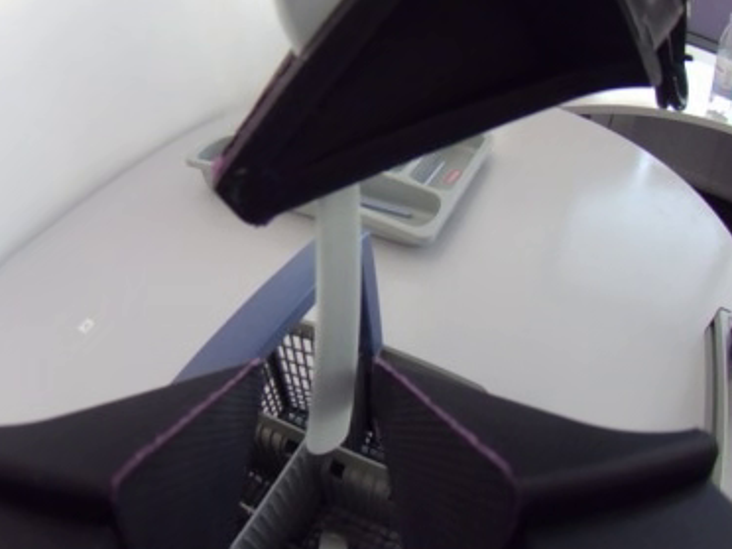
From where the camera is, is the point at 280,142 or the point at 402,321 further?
the point at 402,321

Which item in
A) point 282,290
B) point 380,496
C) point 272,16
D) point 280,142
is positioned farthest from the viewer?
point 272,16

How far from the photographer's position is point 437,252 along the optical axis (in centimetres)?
49.0

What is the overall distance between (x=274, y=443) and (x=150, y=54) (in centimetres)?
72.6

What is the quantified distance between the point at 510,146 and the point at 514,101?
0.663 m

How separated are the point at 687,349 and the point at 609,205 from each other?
24.8 centimetres

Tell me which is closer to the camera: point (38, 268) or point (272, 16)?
point (38, 268)

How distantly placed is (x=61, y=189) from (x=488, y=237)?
25.40 inches

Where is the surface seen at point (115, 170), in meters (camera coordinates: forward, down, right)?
(0.678, -0.185, -0.436)

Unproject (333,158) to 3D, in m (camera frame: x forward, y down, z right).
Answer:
(0.066, -0.018, -0.005)

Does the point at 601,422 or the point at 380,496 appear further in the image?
the point at 601,422

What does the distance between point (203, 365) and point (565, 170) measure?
0.638 m

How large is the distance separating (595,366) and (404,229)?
23.8 cm

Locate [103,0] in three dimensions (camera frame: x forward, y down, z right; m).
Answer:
(0.531, -0.449, -0.413)

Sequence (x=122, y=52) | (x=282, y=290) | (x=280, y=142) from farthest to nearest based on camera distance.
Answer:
(x=122, y=52), (x=282, y=290), (x=280, y=142)

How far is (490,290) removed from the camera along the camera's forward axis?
444mm

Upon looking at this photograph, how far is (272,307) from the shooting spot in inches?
5.58

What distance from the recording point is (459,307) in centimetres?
42.9

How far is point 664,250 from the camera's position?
48.0 centimetres

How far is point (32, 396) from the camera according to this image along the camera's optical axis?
350 mm

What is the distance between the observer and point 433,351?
39.1 centimetres

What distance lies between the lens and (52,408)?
1.121ft

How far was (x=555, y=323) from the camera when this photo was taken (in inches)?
16.05
